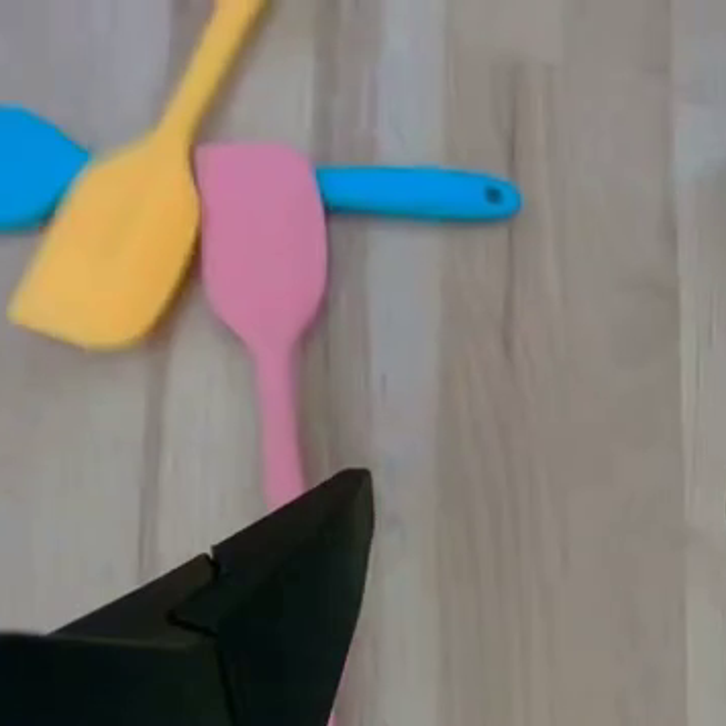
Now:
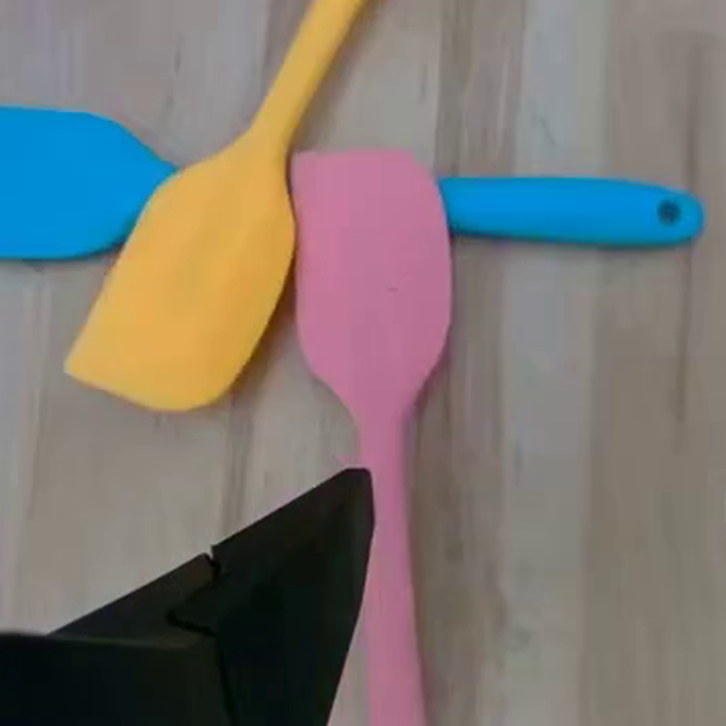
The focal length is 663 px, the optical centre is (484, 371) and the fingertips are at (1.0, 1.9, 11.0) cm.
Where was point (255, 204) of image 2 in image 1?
[166, 184]
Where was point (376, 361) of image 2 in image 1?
[269, 309]
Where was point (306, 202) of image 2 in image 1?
[208, 183]
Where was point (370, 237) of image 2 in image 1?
[261, 211]
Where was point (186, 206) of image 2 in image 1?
[108, 185]
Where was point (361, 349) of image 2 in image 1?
[257, 299]
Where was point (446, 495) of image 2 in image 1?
[328, 413]
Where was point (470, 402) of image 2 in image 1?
[344, 341]
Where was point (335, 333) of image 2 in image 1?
[236, 286]
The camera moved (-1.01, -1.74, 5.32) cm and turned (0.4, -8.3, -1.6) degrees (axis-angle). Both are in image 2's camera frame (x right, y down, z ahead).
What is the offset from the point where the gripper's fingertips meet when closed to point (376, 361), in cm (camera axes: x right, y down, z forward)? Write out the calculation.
Same point in image 1: (269, 309)
Lens distortion: small
Corrected for the turn = (269, 309) rotated by (-0.4, 8.3, 1.6) degrees = (373, 311)
Shift in y = 311 − 361 = -50 px
Pixels from centre = 311 − 371 = -60 px
Depth = (focal length × move down − pixels from centre × move ahead) ÷ shift = (663 × (-1.74) − (-60) × 5.32) ÷ (-50) = (-1153.62 − (-319.2)) ÷ (-50) = -834.42 ÷ (-50) = 16.7 cm
Right of the camera = (x − centre x) × depth ÷ focal length = (376 − 484) × 16.7 ÷ 663 = -2.7 cm
Down from the camera = (y − centre y) × depth ÷ focal length = (361 − 371) × 16.7 ÷ 663 = -0.3 cm
From the fingertips = (right, down, depth) − fingertips = (-2.7, -0.3, 16.7) − (1.0, 1.9, 11.0) = (-3.7, -2.2, 5.7) cm
Between the fingers? no
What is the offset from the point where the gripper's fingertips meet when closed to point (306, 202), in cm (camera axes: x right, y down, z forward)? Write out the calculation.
Same point in image 1: (208, 183)
Lens distortion: small, but the parallax is too slight for a reliable depth
Depth ≈ 16.4 cm
Right of the camera = (x − centre x) × depth ÷ focal length = (306 − 484) × 16.4 ÷ 663 = -4.4 cm
Down from the camera = (y − centre y) × depth ÷ focal length = (202 − 371) × 16.4 ÷ 663 = -4.2 cm
From the fingertips = (right, down, depth) − fingertips = (-4.4, -4.2, 16.4) − (1.0, 1.9, 11.0) = (-5.4, -6.1, 5.4) cm
Between the fingers? no
